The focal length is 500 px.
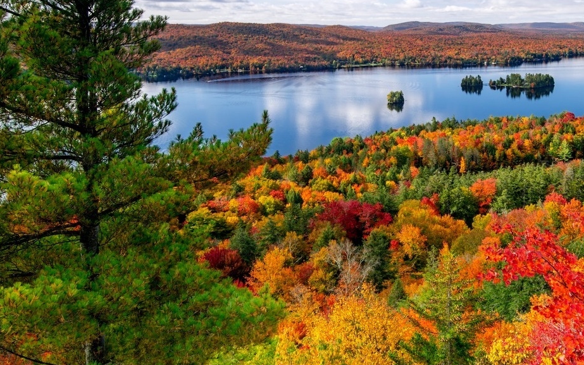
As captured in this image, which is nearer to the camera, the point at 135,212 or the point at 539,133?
the point at 135,212

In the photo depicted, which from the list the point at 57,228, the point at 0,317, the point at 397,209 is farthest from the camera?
the point at 397,209

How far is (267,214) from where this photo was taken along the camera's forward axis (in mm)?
47480

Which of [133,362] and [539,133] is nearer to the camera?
[133,362]

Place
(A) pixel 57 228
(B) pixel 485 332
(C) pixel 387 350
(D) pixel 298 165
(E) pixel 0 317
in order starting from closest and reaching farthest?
(E) pixel 0 317
(A) pixel 57 228
(C) pixel 387 350
(B) pixel 485 332
(D) pixel 298 165

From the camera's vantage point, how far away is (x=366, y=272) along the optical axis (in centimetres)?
3172

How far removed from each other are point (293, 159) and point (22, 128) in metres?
60.1

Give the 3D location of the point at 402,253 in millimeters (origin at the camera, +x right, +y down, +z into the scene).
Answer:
(8543, 5459, 37711)

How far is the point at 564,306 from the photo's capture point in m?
4.99

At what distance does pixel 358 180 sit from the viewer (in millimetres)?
59409

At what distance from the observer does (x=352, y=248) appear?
3713 centimetres

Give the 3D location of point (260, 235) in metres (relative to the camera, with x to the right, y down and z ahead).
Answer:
(-2.00, 4.04, 40.92)

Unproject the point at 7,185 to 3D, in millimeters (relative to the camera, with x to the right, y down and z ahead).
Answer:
(-3345, 11, 7187)

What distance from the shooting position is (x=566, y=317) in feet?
16.6

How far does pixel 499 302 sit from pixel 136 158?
1704 centimetres

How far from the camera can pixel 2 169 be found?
26.5ft

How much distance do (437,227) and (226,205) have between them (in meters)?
29.6

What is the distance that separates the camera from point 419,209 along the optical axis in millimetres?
43413

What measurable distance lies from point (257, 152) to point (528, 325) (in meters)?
9.55

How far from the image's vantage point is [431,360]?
633 inches

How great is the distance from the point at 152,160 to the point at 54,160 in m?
1.33

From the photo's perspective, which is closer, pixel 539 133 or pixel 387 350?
pixel 387 350

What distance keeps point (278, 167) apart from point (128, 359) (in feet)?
188
